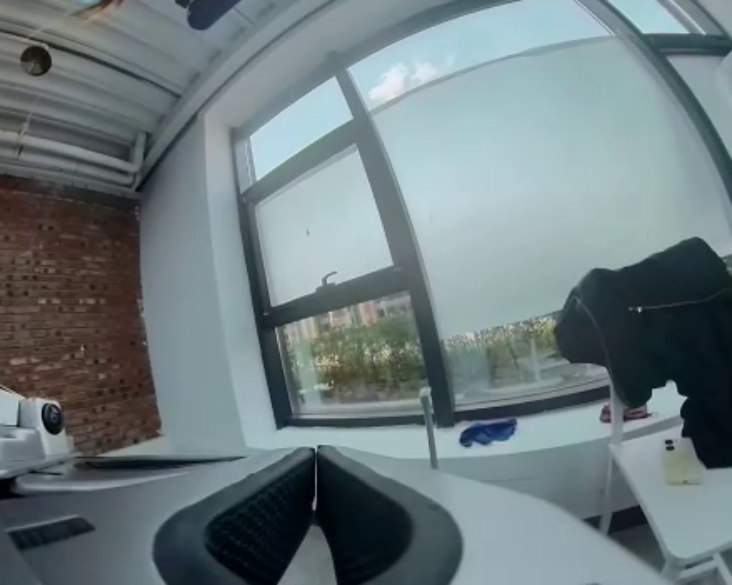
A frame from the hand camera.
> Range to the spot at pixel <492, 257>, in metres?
1.058
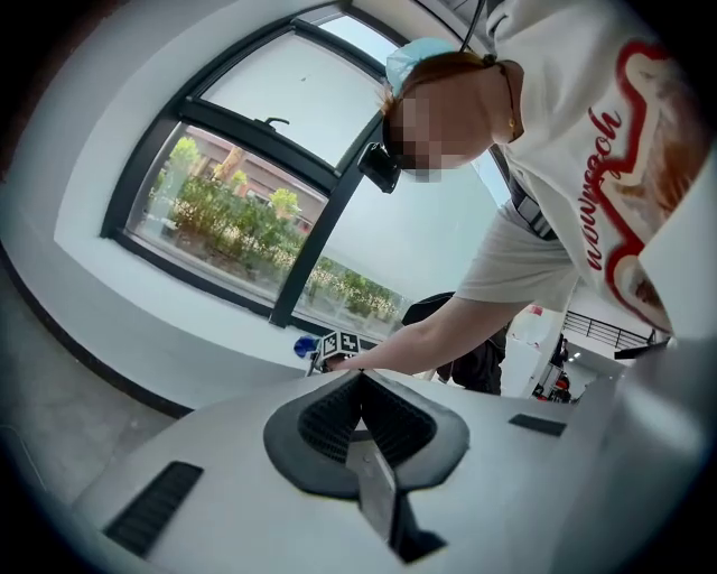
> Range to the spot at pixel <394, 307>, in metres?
1.035
